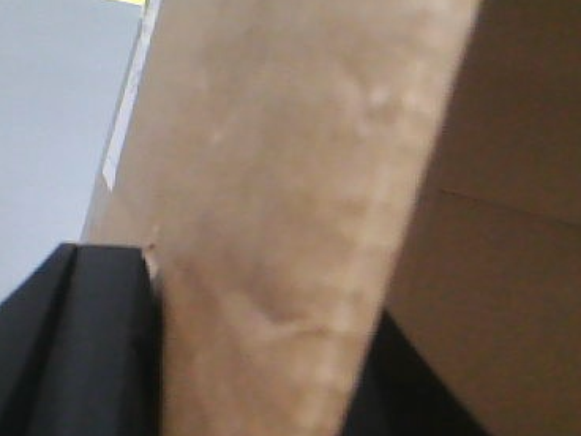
the surface at column 308, row 318 depth estimate - 7.3 centimetres
est. distance the surface at column 348, row 191 to the surface at column 490, row 318 - 30.8 centimetres
d(the surface at column 215, row 100, the surface at column 73, row 345) - 4.1 centimetres
depth of the surface at column 308, row 263 - 7.4 centimetres
